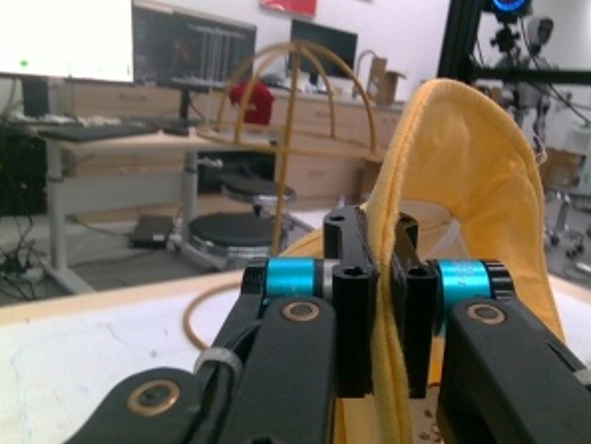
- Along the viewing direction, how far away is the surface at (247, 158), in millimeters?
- 2974 mm.
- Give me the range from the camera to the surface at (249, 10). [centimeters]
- 320.3 cm.
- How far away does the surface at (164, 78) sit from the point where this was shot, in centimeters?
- 182.8 cm.
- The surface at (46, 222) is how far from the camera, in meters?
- 2.475 m.
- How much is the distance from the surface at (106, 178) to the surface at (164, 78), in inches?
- 18.7 in.
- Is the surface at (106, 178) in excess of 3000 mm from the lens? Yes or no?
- No.
